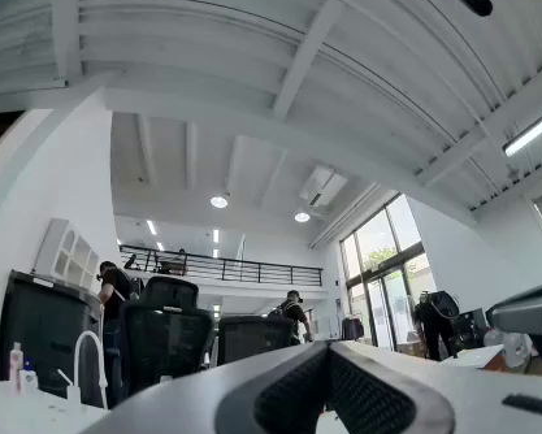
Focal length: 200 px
**Question:** Can you tell me which is farther away, the spot at (315, 174) or the spot at (329, 86)?
A. the spot at (329, 86)
B. the spot at (315, 174)
**Answer:** B.

**Question:** Compared with the spot at (178, 324), is the spot at (399, 127) farther from the camera?
A. Yes
B. No
**Answer:** A.

**Question:** So how far away from us is the spot at (381, 273) in this picture?
A. 4.80 metres
B. 2.78 metres
**Answer:** A.

**Question:** Depth comparison between the spot at (313, 176) and the spot at (230, 350): which is farther?
A. the spot at (313, 176)
B. the spot at (230, 350)
**Answer:** A.

**Question:** How far is the spot at (381, 273) from the spot at (329, 86)?
A. 5.05 metres
B. 3.56 metres
C. 7.15 metres
D. 2.52 metres
**Answer:** A.

